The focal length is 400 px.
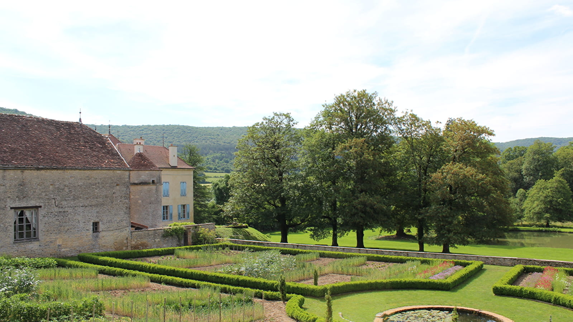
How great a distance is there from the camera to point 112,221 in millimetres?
24516

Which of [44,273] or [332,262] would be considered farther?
[332,262]

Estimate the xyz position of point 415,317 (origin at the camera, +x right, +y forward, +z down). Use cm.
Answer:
(410, 1257, 497)

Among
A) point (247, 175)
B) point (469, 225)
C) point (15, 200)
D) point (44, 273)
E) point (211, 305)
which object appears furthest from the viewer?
point (247, 175)

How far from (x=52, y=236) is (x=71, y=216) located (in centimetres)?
139

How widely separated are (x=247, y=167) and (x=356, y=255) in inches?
613

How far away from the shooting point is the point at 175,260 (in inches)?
852

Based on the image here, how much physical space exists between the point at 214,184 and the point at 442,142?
136ft

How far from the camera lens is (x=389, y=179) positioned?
31.9 m

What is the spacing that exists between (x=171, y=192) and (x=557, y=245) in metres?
39.2

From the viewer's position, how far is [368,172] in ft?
98.1

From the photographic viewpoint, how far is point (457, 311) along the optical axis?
13219 millimetres

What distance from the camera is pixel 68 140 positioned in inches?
963

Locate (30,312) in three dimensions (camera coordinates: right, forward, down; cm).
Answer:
(-669, 1034, 396)

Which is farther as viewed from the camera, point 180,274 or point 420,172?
point 420,172

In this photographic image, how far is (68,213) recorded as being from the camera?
2245 cm

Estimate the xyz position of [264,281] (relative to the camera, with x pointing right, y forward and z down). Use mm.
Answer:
(-881, 15680, 4780)

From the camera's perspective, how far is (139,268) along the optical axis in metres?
19.7

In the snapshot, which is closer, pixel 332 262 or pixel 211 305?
pixel 211 305

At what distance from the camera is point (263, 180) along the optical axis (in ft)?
115

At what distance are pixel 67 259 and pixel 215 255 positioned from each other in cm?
800

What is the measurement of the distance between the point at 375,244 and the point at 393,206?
850 cm

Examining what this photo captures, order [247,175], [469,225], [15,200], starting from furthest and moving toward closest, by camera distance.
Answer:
1. [247,175]
2. [469,225]
3. [15,200]
